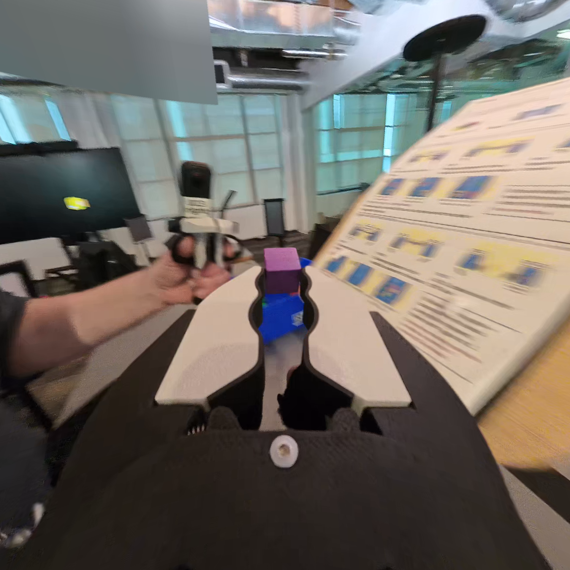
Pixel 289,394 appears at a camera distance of 40.9 cm.
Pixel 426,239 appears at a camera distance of 27.6 cm.
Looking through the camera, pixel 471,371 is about 18.7 cm away.
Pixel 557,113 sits 25.9 cm from the camera.
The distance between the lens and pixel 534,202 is 21.3 cm.
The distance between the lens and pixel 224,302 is 9.8 cm.
